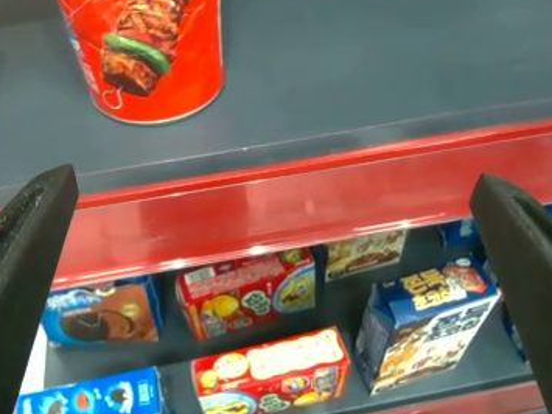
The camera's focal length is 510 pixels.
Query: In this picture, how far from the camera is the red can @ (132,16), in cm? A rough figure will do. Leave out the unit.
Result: 19
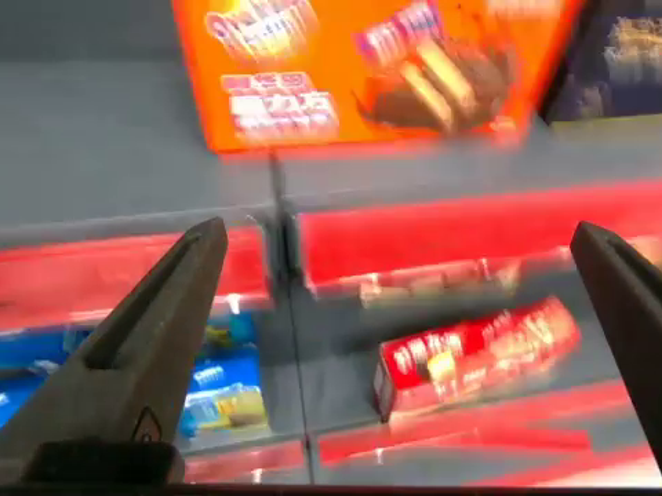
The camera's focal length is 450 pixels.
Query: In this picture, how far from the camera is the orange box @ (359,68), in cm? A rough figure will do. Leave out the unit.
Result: 22
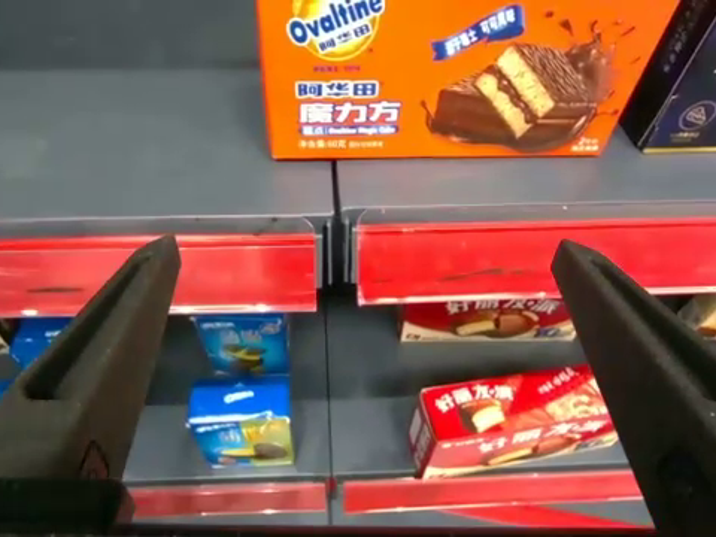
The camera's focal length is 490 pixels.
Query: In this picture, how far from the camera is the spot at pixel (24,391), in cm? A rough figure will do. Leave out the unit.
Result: 7
